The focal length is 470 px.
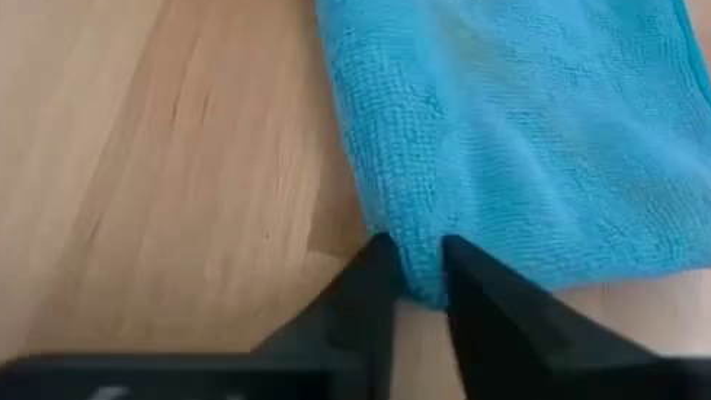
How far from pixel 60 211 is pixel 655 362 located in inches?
3.69

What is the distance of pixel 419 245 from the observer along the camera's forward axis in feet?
0.340

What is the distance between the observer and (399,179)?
0.108 m

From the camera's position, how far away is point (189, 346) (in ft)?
0.299

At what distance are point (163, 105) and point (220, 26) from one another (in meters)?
0.025

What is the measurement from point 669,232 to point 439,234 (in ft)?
0.261

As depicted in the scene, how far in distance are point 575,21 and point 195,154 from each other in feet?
0.427

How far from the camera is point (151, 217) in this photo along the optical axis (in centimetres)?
9.4

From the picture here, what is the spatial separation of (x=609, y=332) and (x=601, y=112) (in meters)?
0.103

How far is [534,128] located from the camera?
13.3 cm

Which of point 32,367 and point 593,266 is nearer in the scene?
point 32,367

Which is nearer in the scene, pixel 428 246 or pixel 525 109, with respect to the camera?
pixel 428 246

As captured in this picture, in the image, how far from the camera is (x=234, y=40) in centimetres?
11.2

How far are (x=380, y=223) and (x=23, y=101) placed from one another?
7.5cm

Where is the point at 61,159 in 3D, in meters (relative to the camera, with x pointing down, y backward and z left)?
(-0.008, -0.090, 0.056)

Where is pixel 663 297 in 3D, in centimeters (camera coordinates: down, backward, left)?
(3.2, -15.2, -10.1)

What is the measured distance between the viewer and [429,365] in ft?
0.359

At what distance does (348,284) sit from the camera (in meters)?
0.079

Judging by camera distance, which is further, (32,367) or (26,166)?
(26,166)

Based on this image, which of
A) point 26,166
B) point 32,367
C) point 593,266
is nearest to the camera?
point 32,367

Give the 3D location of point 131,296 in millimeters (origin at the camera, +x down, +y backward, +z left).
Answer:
(18, -89, 42)

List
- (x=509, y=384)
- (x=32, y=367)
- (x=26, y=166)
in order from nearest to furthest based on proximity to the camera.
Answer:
1. (x=32, y=367)
2. (x=509, y=384)
3. (x=26, y=166)

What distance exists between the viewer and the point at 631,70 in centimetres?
15.7
